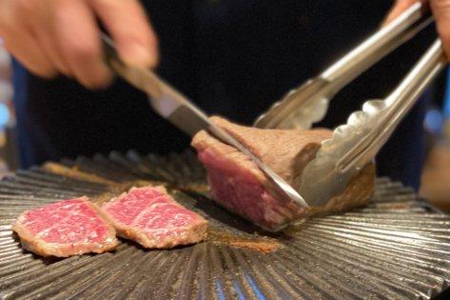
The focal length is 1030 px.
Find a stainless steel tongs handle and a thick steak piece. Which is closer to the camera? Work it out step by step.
Stainless steel tongs handle: at (343, 72), depth: about 58.1 cm
Thick steak piece: at (283, 161), depth: about 52.3 cm
Compare the depths: 52.3 < 58.1
Closer: thick steak piece
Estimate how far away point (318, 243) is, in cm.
51.6
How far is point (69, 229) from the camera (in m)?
0.502
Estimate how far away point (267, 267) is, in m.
0.490
